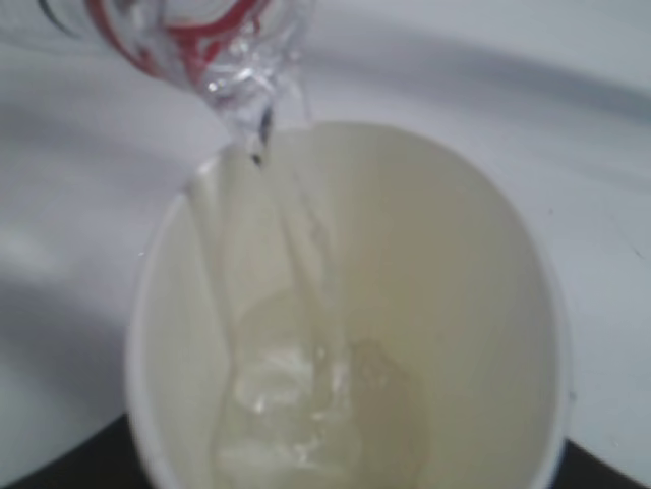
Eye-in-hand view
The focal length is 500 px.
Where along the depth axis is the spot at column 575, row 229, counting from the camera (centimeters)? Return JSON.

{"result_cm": 26.5}

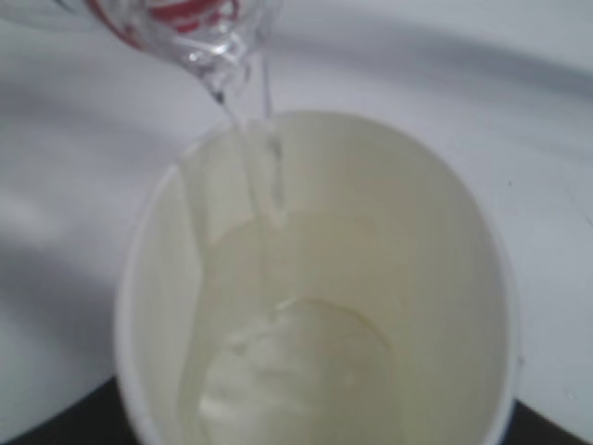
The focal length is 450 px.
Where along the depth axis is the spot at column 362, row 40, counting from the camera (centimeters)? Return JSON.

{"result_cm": 31.7}

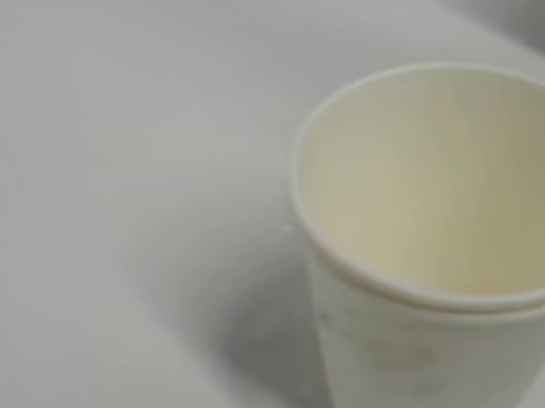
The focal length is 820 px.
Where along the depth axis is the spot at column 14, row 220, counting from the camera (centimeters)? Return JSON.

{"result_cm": 26.6}

